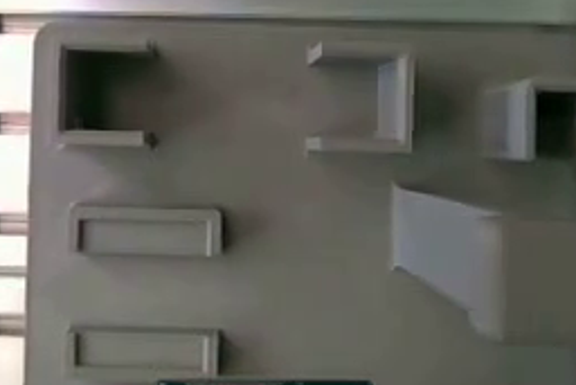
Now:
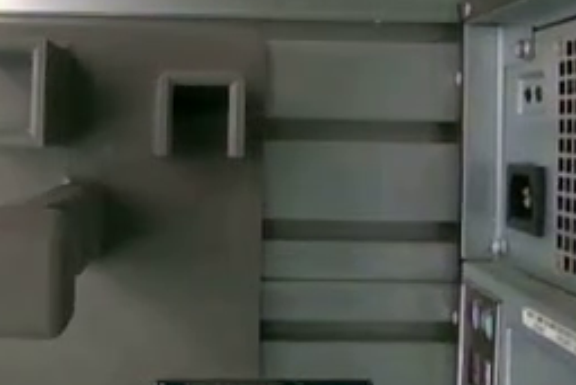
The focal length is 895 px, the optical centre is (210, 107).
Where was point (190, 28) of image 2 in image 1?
[510, 34]
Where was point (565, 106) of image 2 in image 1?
out of view
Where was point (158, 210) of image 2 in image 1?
hidden
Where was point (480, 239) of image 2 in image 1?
out of view
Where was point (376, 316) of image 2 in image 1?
out of view
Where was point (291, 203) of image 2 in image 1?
out of view
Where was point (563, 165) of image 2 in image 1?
out of view
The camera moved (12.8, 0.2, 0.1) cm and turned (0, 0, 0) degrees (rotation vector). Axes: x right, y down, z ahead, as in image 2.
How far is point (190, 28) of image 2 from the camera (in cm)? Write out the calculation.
In image 1: (510, 34)
Lens distortion: small
With the camera's turn undone = (510, 34) rotated by (0, 0, 0) degrees = (510, 34)
Disparity in x = 510 - 190 = 320 px
Pixels from centre = 510 - 210 = 300 px
Depth = (focal length × move right - pixels from centre × move ahead) / disparity = (895 × 12.8 - 300 × 0.1) / 320 = (11456 - 30) / 320 = 11426 / 320 = 35.7 cm
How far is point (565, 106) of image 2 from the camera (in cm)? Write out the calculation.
In image 1: out of view, so can't triangulate
Depth by eye ≈ 28.4 cm
